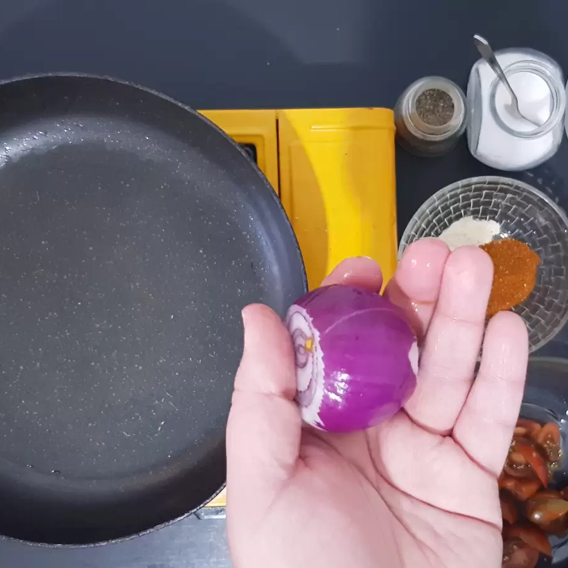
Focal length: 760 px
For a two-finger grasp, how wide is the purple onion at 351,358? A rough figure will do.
It measures about 0.06 m.

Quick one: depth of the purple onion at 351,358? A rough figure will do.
0.38 m.

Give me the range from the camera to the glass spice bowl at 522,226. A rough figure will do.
That's 0.54 m.

